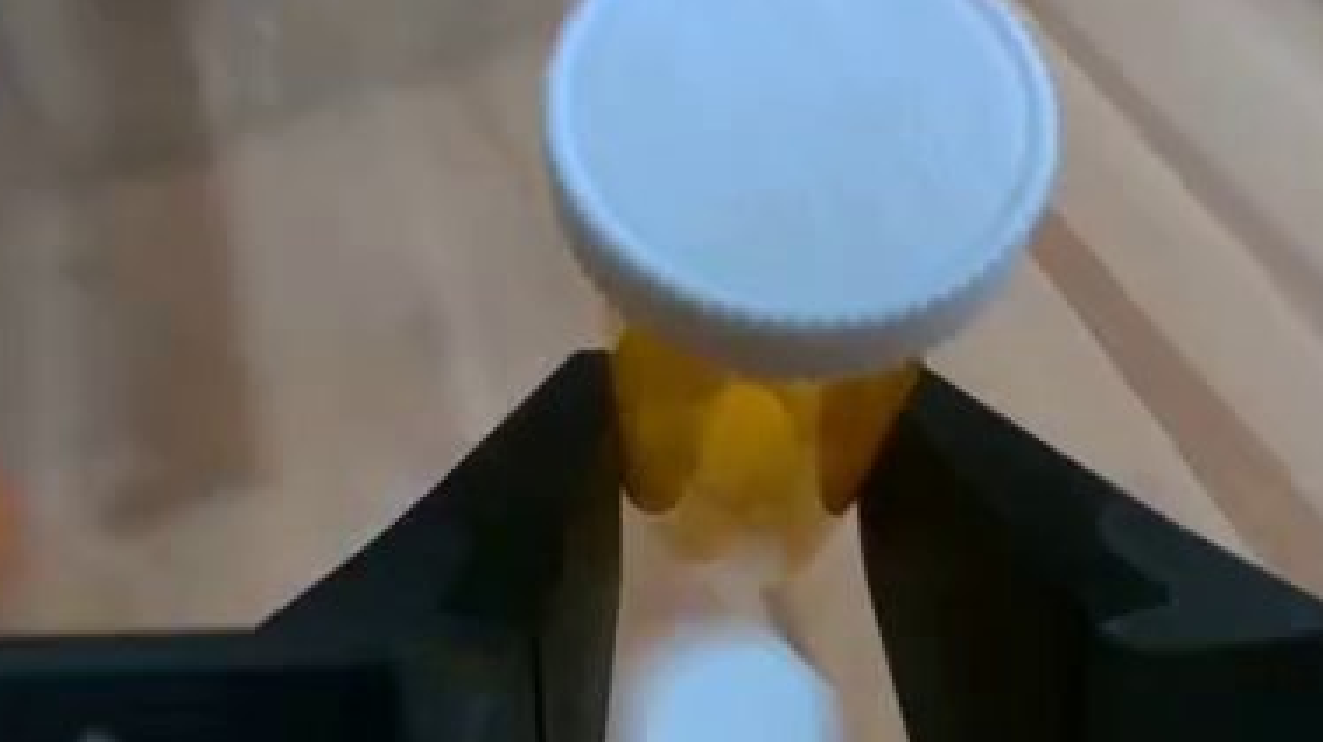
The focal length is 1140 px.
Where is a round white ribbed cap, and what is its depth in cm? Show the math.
Location: (733, 708)
Opposite edges: (628, 729), (838, 729)
Span in the image = 838 - 628 = 210 px
Physical span ≈ 2.7 cm
Depth = focal length * physical span / span in the image = 1140 * 2.7 / 210 = 14.7 cm
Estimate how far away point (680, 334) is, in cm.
6.3
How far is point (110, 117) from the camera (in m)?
0.325
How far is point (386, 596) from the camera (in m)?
0.061
